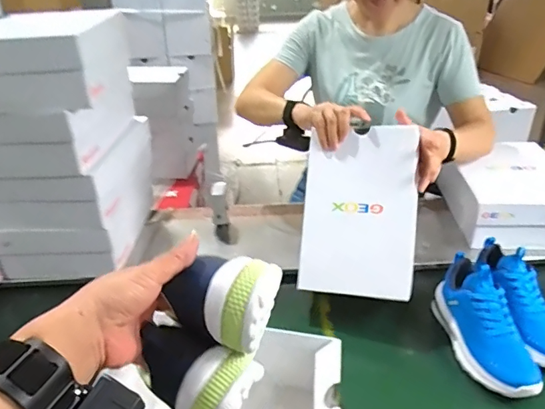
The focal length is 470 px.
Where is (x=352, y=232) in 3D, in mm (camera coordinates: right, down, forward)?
(140, 49, 813)

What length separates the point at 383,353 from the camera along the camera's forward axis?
0.746 metres

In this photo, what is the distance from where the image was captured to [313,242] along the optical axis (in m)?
0.835

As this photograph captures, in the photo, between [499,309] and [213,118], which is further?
[213,118]

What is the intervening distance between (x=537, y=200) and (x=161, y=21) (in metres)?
1.565

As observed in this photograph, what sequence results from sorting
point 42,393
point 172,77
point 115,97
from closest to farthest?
point 42,393 → point 115,97 → point 172,77

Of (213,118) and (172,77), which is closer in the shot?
(172,77)

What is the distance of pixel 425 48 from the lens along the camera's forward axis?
42.46 inches

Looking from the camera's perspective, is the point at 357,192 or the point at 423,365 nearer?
the point at 423,365

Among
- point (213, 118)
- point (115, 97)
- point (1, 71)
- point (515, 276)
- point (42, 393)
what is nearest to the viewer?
point (42, 393)

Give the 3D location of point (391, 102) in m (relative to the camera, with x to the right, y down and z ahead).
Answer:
(0.271, -0.233, 1.070)

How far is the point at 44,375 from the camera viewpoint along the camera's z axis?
0.927ft

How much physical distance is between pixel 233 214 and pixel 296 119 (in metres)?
0.292

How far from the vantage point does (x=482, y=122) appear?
1.072 metres

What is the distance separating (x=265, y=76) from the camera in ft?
3.736

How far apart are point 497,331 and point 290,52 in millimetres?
772

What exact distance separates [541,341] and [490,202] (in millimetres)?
297

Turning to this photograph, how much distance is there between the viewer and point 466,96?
43.19 inches

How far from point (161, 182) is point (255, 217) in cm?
63.5

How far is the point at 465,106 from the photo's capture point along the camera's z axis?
1.079 m

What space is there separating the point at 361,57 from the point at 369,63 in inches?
0.95

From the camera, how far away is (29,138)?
783 millimetres

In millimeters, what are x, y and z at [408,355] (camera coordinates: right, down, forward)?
(221, 245, 759)
